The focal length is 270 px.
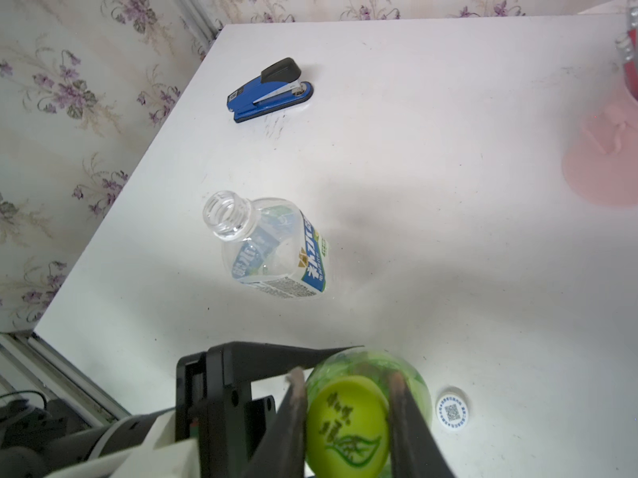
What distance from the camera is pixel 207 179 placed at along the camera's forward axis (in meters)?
0.50

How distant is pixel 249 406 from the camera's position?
14.7 centimetres

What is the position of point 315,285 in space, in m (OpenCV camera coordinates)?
(-0.001, 0.040, 0.253)

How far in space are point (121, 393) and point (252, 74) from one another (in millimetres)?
555

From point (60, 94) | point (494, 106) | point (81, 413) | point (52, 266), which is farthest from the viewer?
point (52, 266)

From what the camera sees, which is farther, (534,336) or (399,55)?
(399,55)

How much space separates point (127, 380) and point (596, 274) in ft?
1.93

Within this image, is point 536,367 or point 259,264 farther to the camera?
point 536,367

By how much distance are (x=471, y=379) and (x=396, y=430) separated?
0.24 meters

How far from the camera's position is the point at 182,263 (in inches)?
17.61

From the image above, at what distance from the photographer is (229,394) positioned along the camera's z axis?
0.14 m

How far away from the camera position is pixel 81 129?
57.3cm

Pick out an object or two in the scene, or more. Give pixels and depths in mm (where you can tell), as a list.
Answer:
- yellow-green cap [347,426]: 80 mm
- clear bottle [270,244]
- white cap [452,412]: 251 mm

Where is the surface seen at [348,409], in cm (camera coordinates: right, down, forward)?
(1.0, 4.9, 8.2)

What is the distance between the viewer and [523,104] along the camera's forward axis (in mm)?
330

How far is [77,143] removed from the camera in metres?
0.57

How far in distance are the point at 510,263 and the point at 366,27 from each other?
465 millimetres

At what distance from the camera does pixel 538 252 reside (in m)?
0.27
